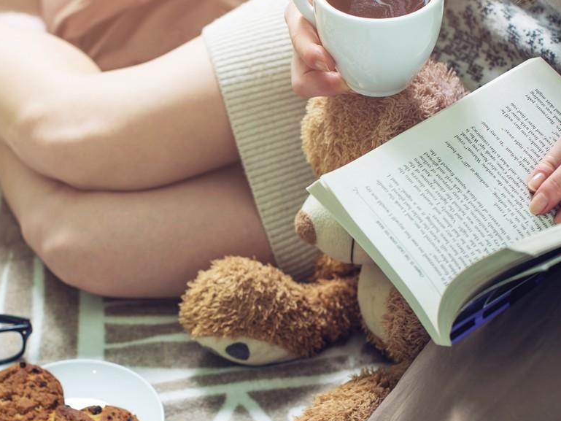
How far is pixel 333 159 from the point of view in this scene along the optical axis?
2.38 ft

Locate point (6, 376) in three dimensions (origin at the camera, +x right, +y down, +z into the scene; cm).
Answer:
(-29, 17, 79)

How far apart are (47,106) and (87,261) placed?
187 mm

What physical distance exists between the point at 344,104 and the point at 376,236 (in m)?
0.17

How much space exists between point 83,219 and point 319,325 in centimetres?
30

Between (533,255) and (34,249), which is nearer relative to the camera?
(533,255)

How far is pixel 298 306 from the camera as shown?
2.71ft

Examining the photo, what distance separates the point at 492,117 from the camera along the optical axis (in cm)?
66

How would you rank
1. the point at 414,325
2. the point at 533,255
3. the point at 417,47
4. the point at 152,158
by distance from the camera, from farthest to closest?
the point at 152,158
the point at 414,325
the point at 417,47
the point at 533,255

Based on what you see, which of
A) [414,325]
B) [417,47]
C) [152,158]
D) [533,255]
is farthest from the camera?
[152,158]

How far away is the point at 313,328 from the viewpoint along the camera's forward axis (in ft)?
2.75

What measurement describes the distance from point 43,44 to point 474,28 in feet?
1.77

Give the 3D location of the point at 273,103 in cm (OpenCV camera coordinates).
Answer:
(-1, -12, 86)

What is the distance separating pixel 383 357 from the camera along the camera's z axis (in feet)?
2.77

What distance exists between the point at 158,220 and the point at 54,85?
0.21m

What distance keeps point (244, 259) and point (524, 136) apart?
0.33m

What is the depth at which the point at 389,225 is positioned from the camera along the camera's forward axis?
1.97 ft

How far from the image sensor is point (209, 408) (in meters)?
0.81

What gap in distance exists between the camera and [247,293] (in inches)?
31.4

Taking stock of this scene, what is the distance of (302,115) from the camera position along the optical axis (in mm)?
878

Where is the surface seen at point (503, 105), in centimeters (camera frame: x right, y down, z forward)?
(19, -9, 66)

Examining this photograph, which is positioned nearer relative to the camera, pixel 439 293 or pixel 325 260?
pixel 439 293
